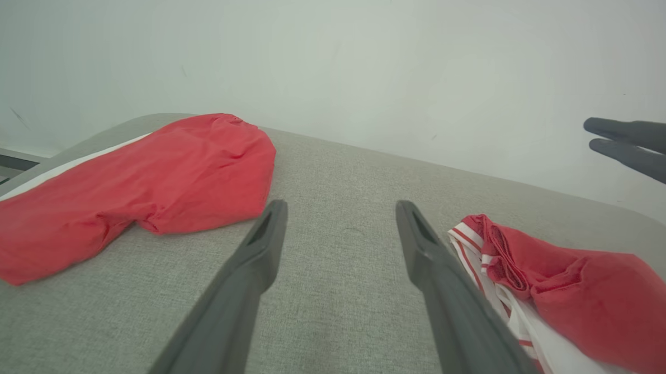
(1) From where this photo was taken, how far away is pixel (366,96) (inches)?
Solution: Approximately 24.3 in.
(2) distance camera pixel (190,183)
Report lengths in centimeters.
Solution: Close to 23.7 cm.
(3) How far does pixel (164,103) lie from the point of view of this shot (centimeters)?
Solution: Close to 63.1 cm.
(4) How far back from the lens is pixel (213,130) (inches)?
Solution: 13.6 in or so.
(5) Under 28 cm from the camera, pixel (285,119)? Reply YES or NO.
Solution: NO.
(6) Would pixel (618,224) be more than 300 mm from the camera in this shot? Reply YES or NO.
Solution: YES.
